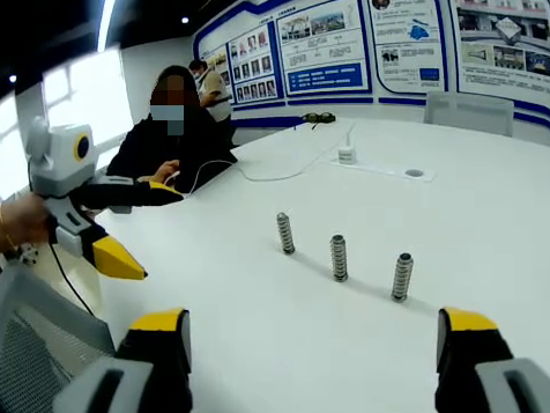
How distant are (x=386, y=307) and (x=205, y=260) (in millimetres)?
252

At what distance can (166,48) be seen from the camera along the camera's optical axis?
3.743 metres

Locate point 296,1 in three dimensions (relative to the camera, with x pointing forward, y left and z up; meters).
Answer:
(2.054, -0.129, 2.336)

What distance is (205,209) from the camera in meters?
0.496

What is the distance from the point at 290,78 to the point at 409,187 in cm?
275.1

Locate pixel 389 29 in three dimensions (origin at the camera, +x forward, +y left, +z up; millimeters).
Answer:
(1561, -954, 1591)

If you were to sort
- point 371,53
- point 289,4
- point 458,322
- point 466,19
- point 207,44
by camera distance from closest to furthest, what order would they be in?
point 458,322
point 466,19
point 371,53
point 289,4
point 207,44

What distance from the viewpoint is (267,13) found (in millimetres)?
2415

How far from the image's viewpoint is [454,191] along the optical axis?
1.178 feet

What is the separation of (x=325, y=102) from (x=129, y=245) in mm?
2579

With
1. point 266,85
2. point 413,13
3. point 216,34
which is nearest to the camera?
point 413,13

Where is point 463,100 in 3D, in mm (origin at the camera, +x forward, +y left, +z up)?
(722, -779, 455)

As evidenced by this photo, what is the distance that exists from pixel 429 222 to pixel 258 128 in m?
3.569

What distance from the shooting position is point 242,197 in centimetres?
51.8

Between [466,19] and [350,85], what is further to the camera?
[350,85]

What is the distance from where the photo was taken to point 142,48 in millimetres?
3429

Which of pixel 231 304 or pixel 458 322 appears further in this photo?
pixel 231 304

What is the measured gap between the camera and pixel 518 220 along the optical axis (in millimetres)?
238

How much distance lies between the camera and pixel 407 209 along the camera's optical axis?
348mm

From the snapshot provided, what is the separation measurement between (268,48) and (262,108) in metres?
0.896

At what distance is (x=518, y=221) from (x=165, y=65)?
526.5cm

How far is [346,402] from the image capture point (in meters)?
0.138

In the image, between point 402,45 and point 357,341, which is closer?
point 357,341
